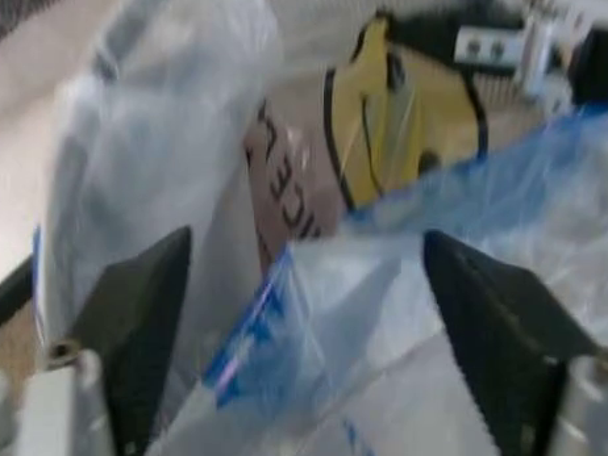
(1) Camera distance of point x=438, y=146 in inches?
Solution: About 9.0 inches.
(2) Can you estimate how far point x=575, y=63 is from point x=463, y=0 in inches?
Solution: About 2.2 inches.
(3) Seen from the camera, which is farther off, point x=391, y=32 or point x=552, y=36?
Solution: Point x=391, y=32.
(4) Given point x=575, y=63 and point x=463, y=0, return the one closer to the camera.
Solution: Point x=575, y=63.
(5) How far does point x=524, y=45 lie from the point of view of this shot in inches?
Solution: About 7.7 inches.
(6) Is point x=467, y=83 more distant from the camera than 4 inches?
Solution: Yes.
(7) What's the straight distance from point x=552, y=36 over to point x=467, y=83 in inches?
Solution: About 1.5 inches.
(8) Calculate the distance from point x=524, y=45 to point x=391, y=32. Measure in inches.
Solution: About 2.4 inches.
